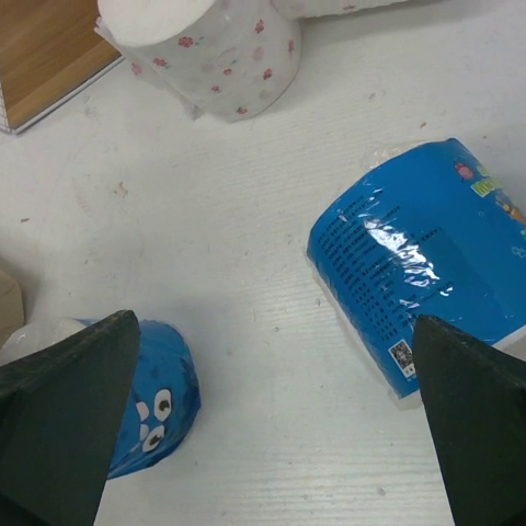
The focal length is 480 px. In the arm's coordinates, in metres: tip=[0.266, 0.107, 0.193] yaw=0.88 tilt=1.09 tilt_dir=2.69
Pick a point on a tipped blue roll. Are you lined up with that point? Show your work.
Tipped blue roll: at (446, 258)
Spot straight below the gripper: (358, 328)
Error right in the picture ≈ 0.045 m
Error up in the picture ≈ 0.030 m
Picture right, in the arm's axes = (cos(yaw), sin(yaw)) = (cos(0.88), sin(0.88)) = (0.637, 0.771)
Picture up, in the arm's axes = (-sin(yaw), cos(yaw)) = (-0.771, 0.637)
Move = error right · picture right + error up · picture up = 0.045 · (0.637, 0.771) + 0.030 · (-0.771, 0.637) = (0.006, 0.054) m
Target = tip + move = (0.266, 0.107) + (0.006, 0.054) = (0.272, 0.161) m
Length of the move = √(0.006² + 0.054²) = 0.054 m
Lined up (within 0.02 m)? 0.054 ≥ 0.02, so no
